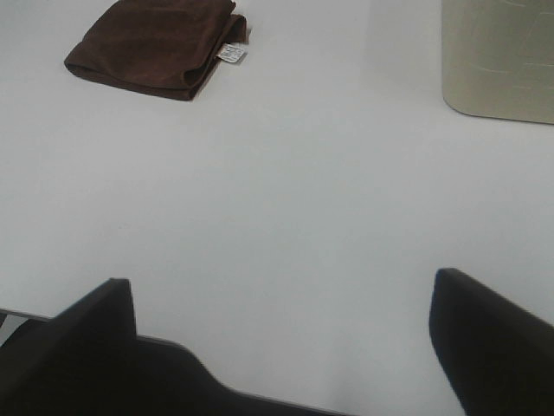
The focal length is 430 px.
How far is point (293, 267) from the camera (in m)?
0.36
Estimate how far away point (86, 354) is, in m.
0.09
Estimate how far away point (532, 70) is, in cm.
35.5
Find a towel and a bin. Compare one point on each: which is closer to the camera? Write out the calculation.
Towel: at (157, 44), depth ≈ 49.2 cm
Bin: at (498, 56), depth ≈ 35.2 cm
Compare the depths: 35.2 < 49.2
Closer: bin
